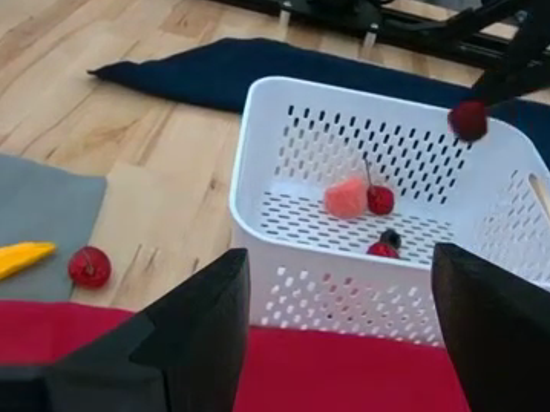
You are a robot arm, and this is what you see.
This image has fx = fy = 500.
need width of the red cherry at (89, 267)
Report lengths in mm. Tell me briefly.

The physical width of the red cherry at (89, 267) comes out to 24 mm.

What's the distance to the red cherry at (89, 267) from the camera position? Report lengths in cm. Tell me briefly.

The distance from the camera to the red cherry at (89, 267) is 27.8 cm.

